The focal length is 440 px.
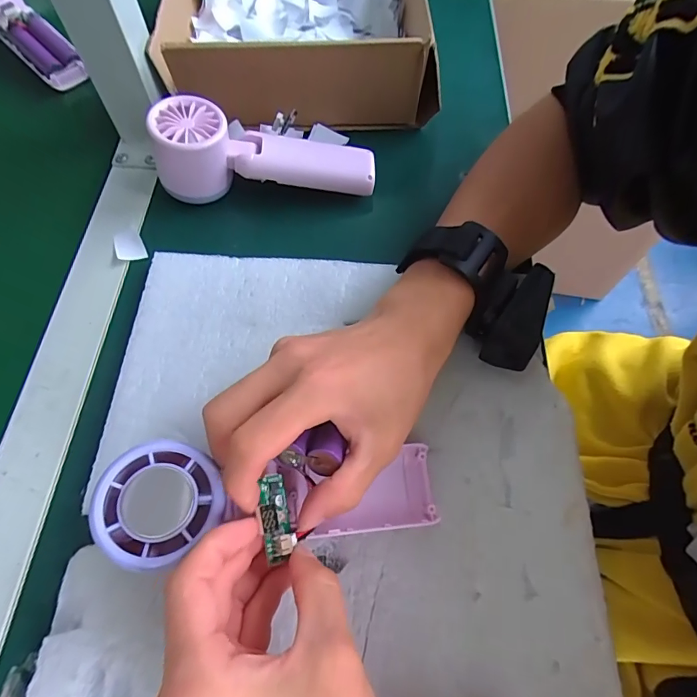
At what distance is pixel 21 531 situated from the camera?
24.9 cm

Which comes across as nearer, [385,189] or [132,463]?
[132,463]

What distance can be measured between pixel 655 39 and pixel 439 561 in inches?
11.56

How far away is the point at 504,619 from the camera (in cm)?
22.7

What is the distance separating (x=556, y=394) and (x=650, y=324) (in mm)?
1102

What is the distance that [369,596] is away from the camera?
0.762ft

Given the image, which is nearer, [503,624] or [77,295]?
[503,624]

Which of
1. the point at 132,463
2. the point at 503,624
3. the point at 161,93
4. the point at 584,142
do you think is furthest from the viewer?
the point at 161,93

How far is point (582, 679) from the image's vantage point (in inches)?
8.47

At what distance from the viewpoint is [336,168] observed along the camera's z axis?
341 mm

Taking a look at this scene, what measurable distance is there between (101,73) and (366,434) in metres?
0.334

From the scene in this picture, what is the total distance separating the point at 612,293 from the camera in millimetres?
1173

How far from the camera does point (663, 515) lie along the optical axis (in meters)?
0.336

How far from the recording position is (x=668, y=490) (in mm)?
338

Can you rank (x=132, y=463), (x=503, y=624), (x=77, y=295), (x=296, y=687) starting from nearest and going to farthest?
(x=296, y=687), (x=132, y=463), (x=503, y=624), (x=77, y=295)

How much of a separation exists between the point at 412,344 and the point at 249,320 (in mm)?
119

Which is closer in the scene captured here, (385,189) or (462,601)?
(462,601)

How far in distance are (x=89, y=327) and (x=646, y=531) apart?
0.436 meters

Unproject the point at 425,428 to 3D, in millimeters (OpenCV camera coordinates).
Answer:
(47, 49, 271)

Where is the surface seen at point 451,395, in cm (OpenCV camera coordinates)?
(6.5, 3.0, 28.0)

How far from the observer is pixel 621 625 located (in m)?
0.335

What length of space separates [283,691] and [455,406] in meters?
0.175

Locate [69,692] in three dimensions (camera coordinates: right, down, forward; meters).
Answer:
(-0.131, 0.162, 0.209)
